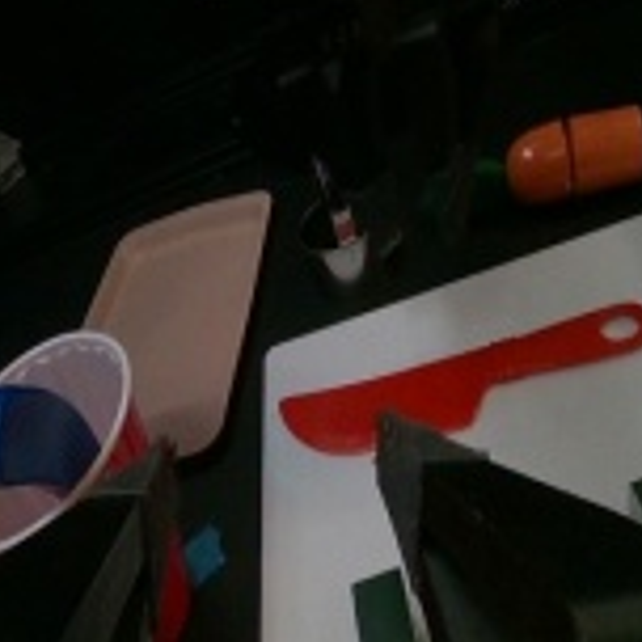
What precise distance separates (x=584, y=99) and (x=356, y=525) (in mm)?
269

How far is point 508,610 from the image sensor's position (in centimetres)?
9.1

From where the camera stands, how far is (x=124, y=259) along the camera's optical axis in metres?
0.496

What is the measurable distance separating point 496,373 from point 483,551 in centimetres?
23.0

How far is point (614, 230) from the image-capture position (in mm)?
353

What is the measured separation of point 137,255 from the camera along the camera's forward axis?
50.0 centimetres

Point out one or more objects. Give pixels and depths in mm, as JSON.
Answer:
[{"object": "orange toy", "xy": [572, 154], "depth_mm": 359}]

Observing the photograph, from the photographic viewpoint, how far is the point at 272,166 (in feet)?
1.678

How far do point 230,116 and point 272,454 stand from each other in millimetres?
308

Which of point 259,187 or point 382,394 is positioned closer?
point 382,394

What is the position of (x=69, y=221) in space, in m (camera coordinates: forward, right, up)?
(0.558, -0.221, 0.066)

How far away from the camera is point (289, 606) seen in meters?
0.280

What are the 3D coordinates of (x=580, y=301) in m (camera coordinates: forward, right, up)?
(0.331, 0.126, 0.007)

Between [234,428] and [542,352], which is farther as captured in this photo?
[234,428]

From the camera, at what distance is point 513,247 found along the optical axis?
37.0cm

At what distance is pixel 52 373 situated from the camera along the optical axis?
0.286 m

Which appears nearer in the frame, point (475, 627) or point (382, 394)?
point (475, 627)

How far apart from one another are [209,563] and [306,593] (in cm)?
5.4
